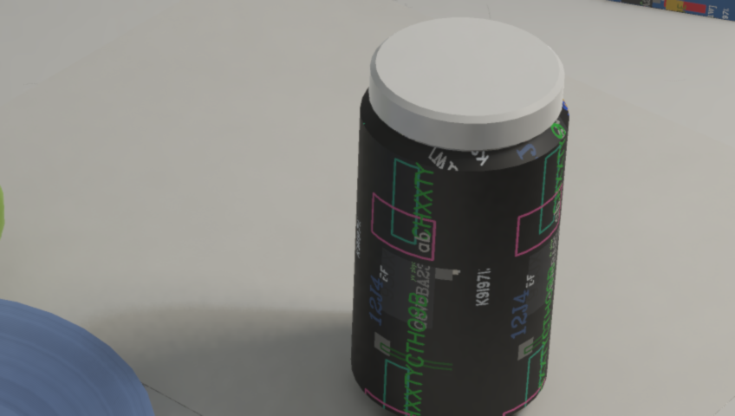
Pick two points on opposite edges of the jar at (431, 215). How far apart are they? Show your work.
Real size ≈ 7.4 cm
Endpoints: (356, 213), (560, 221)
Size in pixels = √((560 - 356)² + (221 - 213)²) = 204 px
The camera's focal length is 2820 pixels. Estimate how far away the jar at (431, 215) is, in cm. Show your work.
Depth = focal length × real size / size in pixels = 2820 × 7.4 / 204 = 102.3 cm
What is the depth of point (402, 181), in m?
1.00
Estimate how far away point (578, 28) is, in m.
1.30
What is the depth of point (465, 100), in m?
0.99
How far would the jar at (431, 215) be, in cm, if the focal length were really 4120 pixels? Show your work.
Depth = focal length × real size / size in pixels = 4120 × 7.4 / 204 = 149.5 cm
